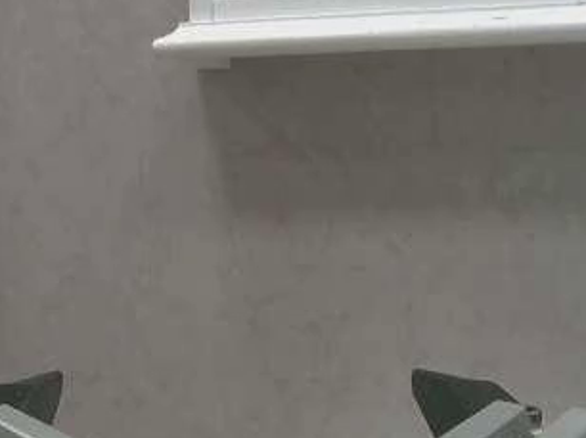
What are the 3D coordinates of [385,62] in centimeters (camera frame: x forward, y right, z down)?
(60.5, 7.1, -12.4)

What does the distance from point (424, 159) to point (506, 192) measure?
6.7 centimetres

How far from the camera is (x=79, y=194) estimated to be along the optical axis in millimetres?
647

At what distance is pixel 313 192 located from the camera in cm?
62.2

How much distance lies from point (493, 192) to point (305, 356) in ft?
0.66

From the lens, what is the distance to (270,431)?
65.5cm

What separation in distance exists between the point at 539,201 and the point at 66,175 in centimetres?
39.0

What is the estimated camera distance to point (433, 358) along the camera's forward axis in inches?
24.96

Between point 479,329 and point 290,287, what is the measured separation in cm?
15.4

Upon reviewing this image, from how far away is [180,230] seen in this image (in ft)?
2.10

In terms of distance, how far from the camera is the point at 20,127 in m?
0.65

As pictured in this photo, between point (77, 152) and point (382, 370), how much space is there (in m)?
0.32

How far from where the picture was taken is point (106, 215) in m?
0.65

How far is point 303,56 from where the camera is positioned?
0.61 metres

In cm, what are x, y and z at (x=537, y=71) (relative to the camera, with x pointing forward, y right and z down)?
(59.5, 18.3, -11.2)

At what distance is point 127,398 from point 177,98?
271mm

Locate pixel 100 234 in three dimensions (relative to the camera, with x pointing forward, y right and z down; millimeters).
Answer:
(649, -169, 13)

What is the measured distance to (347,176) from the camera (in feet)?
2.03
